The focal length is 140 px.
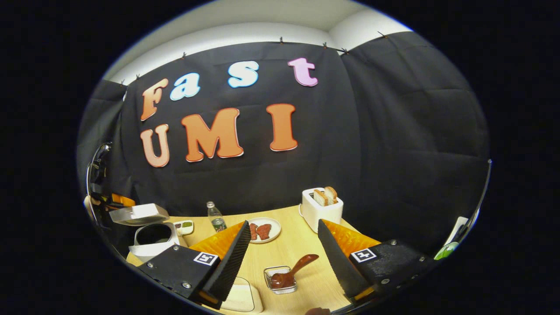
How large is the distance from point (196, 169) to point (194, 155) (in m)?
0.097

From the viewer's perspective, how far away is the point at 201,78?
63.6 centimetres

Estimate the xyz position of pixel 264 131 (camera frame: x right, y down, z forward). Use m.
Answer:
(-0.099, -0.190, 0.783)

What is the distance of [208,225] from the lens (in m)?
0.624

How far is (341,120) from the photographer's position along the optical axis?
867 mm

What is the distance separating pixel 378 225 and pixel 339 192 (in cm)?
41.8

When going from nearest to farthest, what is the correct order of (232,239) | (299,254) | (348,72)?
(232,239) < (299,254) < (348,72)

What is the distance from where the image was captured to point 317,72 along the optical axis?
0.777 meters

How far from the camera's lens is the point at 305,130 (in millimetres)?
832

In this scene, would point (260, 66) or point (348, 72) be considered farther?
point (348, 72)

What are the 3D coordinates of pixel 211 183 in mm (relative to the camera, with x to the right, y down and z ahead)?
(-425, 154, 770)

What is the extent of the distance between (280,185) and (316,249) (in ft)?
1.667

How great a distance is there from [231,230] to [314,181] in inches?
33.31

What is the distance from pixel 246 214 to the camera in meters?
0.757

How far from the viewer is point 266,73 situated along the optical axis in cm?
71.3

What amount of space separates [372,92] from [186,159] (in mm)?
1282

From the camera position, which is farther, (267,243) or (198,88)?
(198,88)

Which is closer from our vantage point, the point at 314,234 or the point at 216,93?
the point at 314,234

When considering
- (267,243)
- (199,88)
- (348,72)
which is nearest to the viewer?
(267,243)

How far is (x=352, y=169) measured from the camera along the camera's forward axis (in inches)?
36.74

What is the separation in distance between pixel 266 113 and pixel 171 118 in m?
0.614

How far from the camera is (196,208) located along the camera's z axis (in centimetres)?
77.8

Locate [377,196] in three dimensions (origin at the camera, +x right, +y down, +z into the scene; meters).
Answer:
(0.626, 0.263, 0.736)
